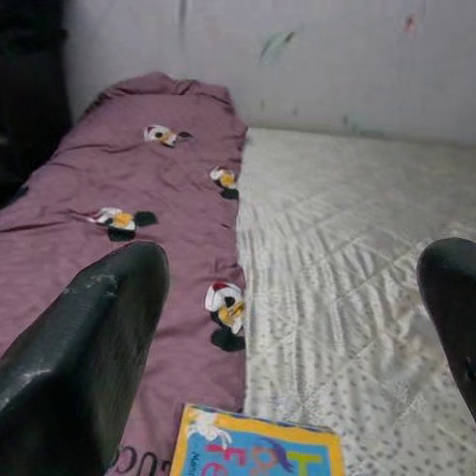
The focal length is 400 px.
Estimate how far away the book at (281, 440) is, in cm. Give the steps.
Actual size ≈ 18.5 cm
Opposite edges: (178, 440), (338, 440)
Apparent size = 338 − 178 = 160 px
Distance from the camera = focal length × actual size ÷ apparent size = 400 × 18.5 ÷ 160 = 46.2 cm
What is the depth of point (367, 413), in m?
0.516
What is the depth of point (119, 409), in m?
0.075
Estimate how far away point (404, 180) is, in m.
1.167
